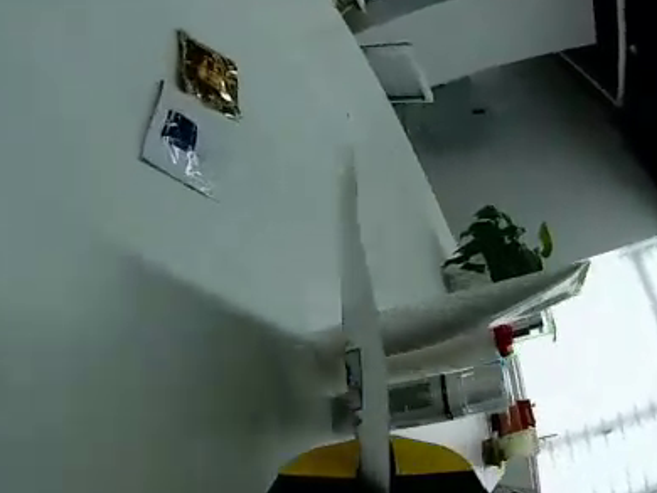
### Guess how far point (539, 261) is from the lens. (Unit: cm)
Approximately 87.8 centimetres.

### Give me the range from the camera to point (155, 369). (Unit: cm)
Approximately 12.9 centimetres.

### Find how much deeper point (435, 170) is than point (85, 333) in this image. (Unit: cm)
Approximately 297.0 centimetres.

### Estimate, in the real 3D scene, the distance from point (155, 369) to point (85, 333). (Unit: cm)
Approximately 3.5 centimetres.

